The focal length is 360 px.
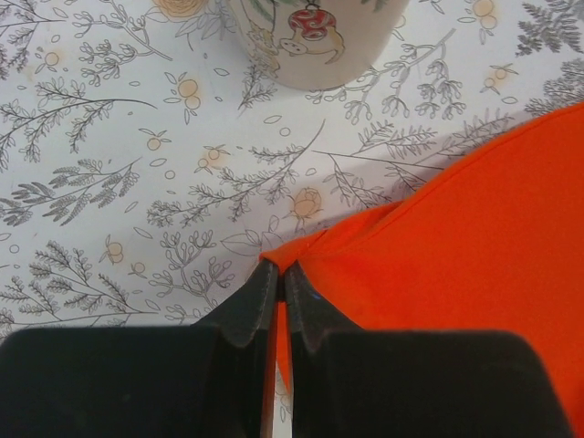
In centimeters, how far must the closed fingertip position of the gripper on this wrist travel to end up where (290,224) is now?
8.1

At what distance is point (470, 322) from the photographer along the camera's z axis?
21.8cm

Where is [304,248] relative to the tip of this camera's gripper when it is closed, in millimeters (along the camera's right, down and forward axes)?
(13, -2, 66)

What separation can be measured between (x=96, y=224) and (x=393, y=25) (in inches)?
8.43

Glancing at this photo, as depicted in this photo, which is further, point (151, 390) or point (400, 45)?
point (400, 45)

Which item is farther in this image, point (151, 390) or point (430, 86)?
point (430, 86)

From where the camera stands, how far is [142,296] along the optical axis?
0.23 meters

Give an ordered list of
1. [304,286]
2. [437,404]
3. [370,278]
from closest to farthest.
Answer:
[437,404] → [304,286] → [370,278]

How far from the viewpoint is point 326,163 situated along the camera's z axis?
22.8 centimetres

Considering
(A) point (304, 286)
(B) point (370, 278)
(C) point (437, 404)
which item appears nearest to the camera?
(C) point (437, 404)

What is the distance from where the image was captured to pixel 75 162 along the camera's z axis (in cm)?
23.4

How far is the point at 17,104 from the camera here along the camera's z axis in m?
0.24

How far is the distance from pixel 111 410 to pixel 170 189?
214 mm

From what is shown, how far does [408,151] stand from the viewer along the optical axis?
226 mm

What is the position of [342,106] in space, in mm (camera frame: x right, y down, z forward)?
(37, -74, 227)

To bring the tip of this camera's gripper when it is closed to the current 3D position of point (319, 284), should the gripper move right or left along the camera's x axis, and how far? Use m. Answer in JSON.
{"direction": "right", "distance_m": 0.022}

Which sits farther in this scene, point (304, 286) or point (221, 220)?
point (221, 220)

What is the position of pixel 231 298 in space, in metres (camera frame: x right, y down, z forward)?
(-0.015, 0.021, 0.098)

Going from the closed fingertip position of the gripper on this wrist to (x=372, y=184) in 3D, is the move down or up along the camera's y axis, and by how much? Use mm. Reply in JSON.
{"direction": "up", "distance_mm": 42}

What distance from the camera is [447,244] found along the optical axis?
0.713ft

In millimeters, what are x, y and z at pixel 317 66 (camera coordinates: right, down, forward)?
(17, -84, 191)

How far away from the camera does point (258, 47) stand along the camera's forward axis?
190 millimetres

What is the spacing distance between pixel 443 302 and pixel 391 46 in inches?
6.45

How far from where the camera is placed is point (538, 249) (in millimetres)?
218

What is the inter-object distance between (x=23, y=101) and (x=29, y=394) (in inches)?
10.75

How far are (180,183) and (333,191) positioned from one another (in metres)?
0.10

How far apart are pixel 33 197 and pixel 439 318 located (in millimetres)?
273
